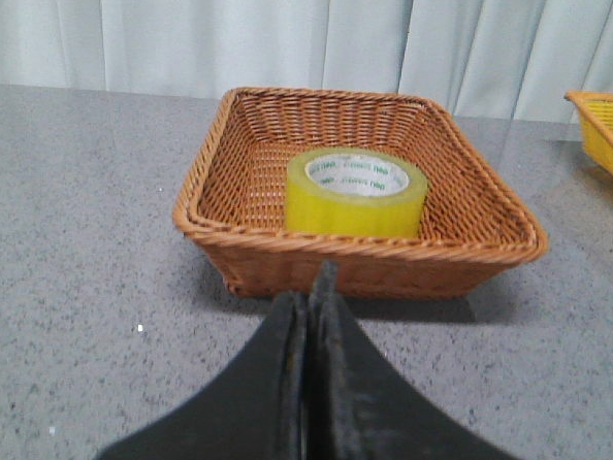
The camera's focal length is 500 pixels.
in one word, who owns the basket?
unknown
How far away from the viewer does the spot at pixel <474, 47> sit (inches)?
Looks like 28.8 in.
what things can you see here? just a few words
brown basket, yellow tape roll, part of something yellow, dark gripper
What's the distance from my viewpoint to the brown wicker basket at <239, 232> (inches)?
11.7 in from the camera.
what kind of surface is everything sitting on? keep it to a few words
a grey speckled tabletop
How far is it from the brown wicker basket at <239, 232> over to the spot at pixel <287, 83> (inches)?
Roughly 20.2 in.
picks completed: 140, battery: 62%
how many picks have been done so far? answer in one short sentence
140 picks have been completed so far.
